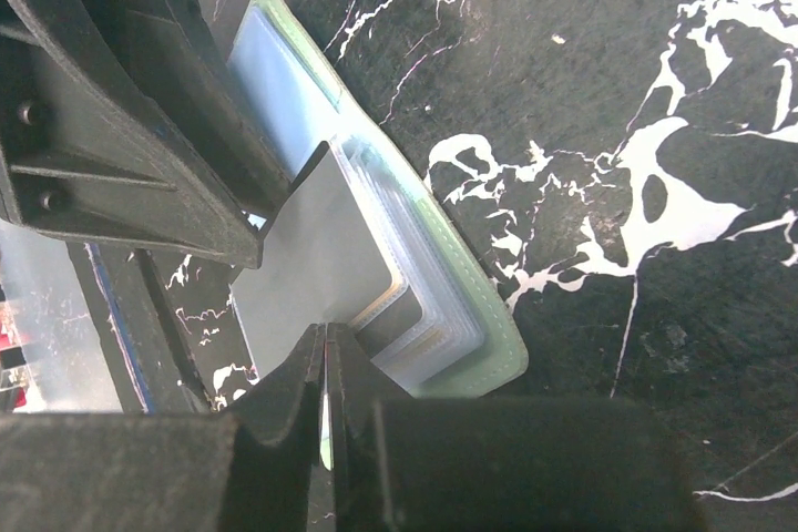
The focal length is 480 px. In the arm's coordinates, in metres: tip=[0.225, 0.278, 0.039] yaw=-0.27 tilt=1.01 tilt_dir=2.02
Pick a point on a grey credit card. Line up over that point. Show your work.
Grey credit card: at (317, 261)
Spot straight below the gripper: (383, 315)
Offset right in the picture ≈ -0.014 m
Offset up in the picture ≈ 0.019 m
Picture right, in the arm's axes = (cos(yaw), sin(yaw)) = (cos(-0.27), sin(-0.27)) = (0.964, -0.267)
Picture up, in the arm's axes = (-sin(yaw), cos(yaw)) = (0.267, 0.964)
Move = offset right * picture right + offset up * picture up = -0.014 * (0.964, -0.267) + 0.019 * (0.267, 0.964) = (-0.008, 0.022) m
Target = tip + move = (0.225, 0.278) + (-0.008, 0.022) = (0.217, 0.300) m
Distance to move = sqrt((-0.008)^2 + 0.022^2) = 0.023 m
Lined up before the move (within 0.02 m)? 0.023 >= 0.02, so no
